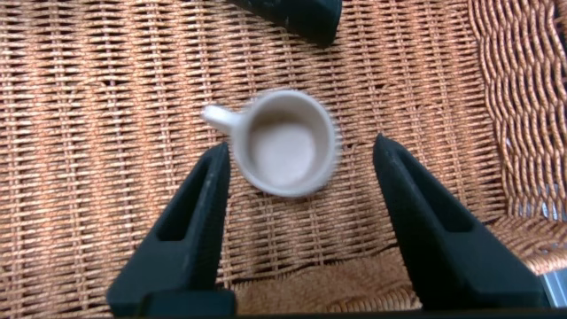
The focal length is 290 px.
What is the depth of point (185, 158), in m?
0.175
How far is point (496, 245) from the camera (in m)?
0.073
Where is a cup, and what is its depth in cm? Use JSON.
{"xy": [284, 136], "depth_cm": 17.2}
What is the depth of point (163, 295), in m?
0.061
